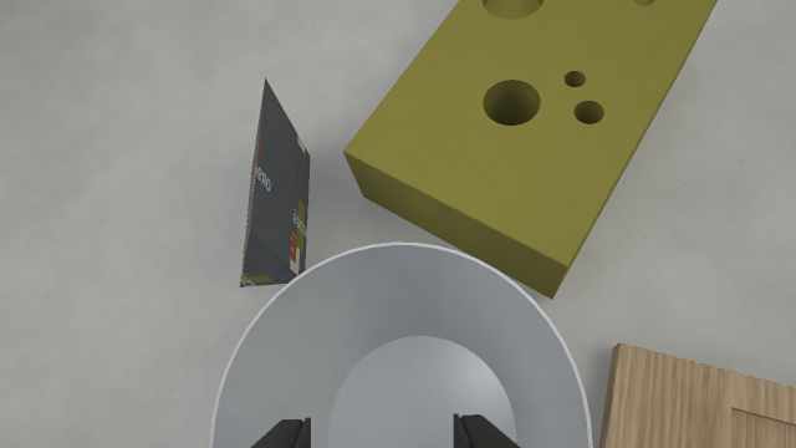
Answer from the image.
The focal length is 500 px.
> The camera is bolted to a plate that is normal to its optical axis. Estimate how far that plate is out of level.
approximately 26 deg
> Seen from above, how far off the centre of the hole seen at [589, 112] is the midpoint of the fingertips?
approximately 16.2 cm
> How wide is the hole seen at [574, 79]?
approximately 1.0 cm
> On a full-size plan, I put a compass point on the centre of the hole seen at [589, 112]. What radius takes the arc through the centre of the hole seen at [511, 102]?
approximately 3.5 cm
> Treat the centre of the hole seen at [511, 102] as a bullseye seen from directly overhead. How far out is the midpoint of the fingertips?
approximately 15.7 cm
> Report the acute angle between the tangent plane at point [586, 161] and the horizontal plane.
approximately 0 deg
